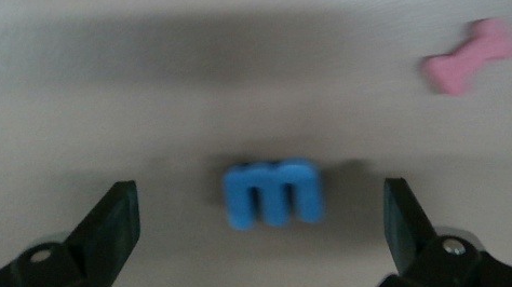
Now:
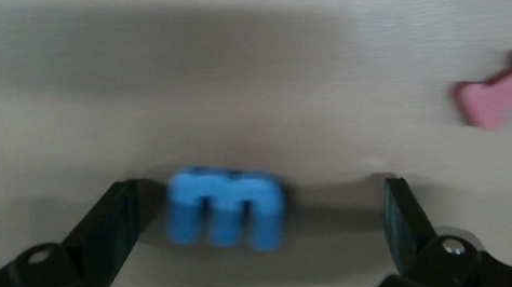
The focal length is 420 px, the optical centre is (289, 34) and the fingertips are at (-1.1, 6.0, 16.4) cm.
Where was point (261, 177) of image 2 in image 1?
[296, 162]
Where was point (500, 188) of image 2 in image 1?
[474, 144]
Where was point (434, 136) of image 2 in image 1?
[410, 107]
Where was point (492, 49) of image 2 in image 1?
[450, 23]
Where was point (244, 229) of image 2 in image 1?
[291, 207]
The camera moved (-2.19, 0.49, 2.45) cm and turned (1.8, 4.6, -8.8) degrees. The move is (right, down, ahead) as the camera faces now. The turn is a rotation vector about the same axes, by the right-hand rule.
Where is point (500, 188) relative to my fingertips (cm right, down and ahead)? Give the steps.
In image 1: (474, 144)
Lens distortion: small
With the camera's turn undone = (474, 144) rotated by (-1.8, -4.6, 8.8) degrees = (417, 179)
Parallax in x = 417 − 500 = -83 px
Pixels from centre = 417 − 289 = 128 px
Depth = (focal length × move right − pixels from centre × move ahead) / parallax = (420 × (-2.19) − 128 × 2.45) / (-83) = (-919.8 − 313.6) / (-83) = -1233.4 / (-83) = 14.9 cm
Right of the camera = (x − centre x) × depth / focal length = (500 − 289) × 14.9 / 420 = 7.5 cm
Down from the camera = (y − centre y) × depth / focal length = (188 − 34) × 14.9 / 420 = 5.5 cm
From the fingertips = (right, down, depth) − fingertips = (7.5, 5.5, 14.9) − (-1.1, 6.0, 16.4) = (8.6, -0.5, -1.5) cm
Would the fingertips close on that exact spot? no
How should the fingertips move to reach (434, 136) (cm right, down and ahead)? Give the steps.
In image 1: (410, 107)
Lens distortion: small
With the camera's turn undone = (410, 107) rotated by (-1.8, -4.6, 8.8) degrees = (362, 134)
Parallax in x = 362 − 434 = -72 px
Pixels from centre = 362 − 289 = 73 px
Depth = (focal length × move right − pixels from centre × move ahead) / parallax = (420 × (-2.19) − 73 × 2.45) / (-72) = (-919.8 − 178.85) / (-72) = -1098.65 / (-72) = 15.3 cm
Right of the camera = (x − centre x) × depth / focal length = (434 − 289) × 15.3 / 420 = 5.3 cm
Down from the camera = (y − centre y) × depth / focal length = (136 − 34) × 15.3 / 420 = 3.7 cm
From the fingertips = (right, down, depth) − fingertips = (5.3, 3.7, 15.3) − (-1.1, 6.0, 16.4) = (6.4, -2.3, -1.1) cm
Would the fingertips close on that exact spot? no
